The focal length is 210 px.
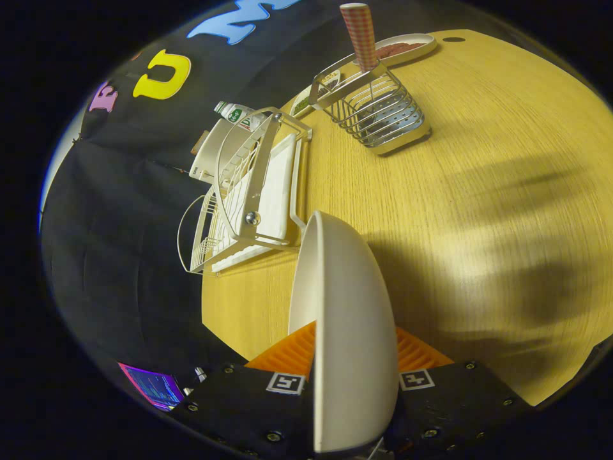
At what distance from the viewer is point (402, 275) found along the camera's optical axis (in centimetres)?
14.1

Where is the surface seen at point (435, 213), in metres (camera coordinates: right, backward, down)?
(0.095, -0.135, -0.015)

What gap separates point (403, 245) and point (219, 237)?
1.581 ft

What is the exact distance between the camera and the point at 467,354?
0.080 metres

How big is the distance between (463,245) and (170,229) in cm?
112.4

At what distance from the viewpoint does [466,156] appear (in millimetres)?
123

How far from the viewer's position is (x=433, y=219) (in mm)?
135

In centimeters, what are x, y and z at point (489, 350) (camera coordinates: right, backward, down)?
(10.7, -6.9, 8.7)

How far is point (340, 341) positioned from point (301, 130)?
380 mm

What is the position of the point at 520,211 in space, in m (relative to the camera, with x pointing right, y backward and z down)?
(0.135, -0.081, -0.016)

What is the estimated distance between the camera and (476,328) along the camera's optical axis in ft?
0.273

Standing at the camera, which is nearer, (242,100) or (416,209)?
(416,209)

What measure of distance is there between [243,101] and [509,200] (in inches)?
32.61

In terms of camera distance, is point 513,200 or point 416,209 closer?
point 513,200

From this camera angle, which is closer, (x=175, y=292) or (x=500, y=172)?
(x=500, y=172)

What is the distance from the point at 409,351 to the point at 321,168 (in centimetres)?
26.4

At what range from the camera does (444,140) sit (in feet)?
0.469

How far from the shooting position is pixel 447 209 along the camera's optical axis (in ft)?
0.420

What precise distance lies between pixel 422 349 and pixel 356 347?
0.048m

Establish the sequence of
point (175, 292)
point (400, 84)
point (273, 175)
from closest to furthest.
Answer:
point (400, 84), point (273, 175), point (175, 292)

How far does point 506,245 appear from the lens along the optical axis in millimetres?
85

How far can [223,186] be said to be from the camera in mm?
551

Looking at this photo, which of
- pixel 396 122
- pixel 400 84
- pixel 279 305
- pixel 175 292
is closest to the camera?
pixel 400 84
